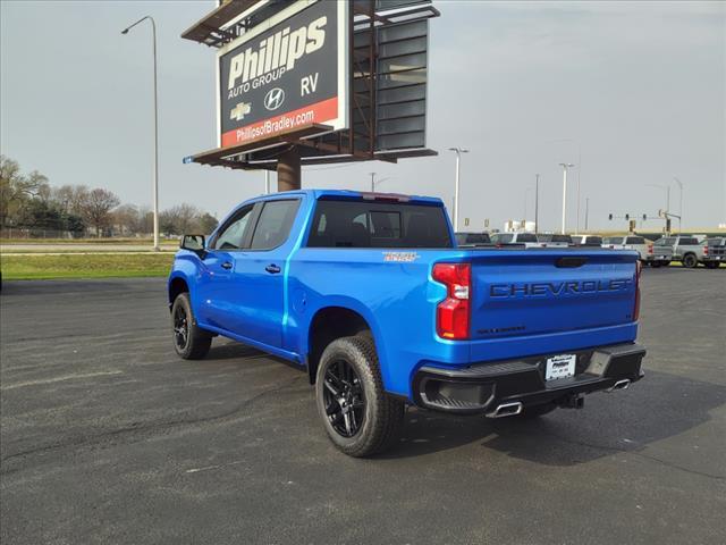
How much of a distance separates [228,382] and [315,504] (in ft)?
9.70

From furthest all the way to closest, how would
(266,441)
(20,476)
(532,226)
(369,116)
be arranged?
1. (532,226)
2. (369,116)
3. (266,441)
4. (20,476)

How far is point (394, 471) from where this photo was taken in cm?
372

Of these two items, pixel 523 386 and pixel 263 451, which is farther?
pixel 263 451

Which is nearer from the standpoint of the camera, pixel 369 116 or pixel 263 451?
pixel 263 451

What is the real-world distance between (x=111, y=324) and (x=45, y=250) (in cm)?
3057

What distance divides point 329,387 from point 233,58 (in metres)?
21.8

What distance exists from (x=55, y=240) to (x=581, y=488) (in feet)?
262

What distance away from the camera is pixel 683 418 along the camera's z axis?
491 cm

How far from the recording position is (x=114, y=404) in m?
5.13

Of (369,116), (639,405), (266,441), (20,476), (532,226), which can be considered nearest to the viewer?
(20,476)

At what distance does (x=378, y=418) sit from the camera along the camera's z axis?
12.1 feet

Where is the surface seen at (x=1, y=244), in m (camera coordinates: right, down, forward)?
(-32.94, -2.53, 50.50)

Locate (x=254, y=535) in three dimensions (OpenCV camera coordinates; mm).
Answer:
(-568, 1376, 2902)

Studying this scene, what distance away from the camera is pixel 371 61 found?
20.1 meters

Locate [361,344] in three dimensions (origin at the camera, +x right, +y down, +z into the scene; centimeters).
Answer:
(-1, 50, 387)

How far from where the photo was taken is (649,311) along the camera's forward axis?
12.5m

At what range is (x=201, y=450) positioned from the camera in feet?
13.3

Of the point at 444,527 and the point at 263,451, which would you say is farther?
the point at 263,451

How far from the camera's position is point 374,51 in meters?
20.3

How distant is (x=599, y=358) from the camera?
3844mm

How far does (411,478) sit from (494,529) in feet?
2.46

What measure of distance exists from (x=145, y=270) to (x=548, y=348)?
21788 mm
